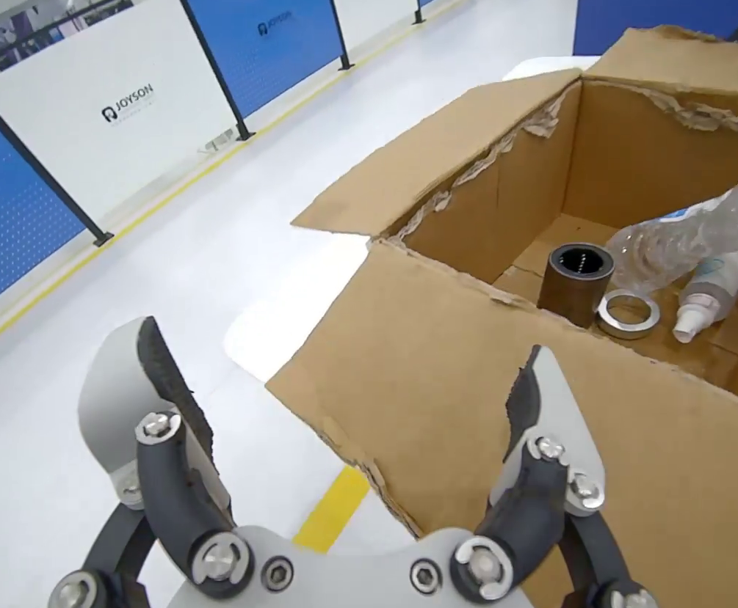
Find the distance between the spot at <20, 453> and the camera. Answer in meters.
About 1.247 m.
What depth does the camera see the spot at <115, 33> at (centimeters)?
Maybe 206.9 cm.
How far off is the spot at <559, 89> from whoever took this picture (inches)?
It's roughly 14.2 in from the lens.
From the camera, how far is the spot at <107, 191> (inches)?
About 92.0 in.
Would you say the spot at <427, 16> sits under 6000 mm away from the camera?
yes
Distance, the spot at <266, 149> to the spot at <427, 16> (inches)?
Just about 116.2 in.
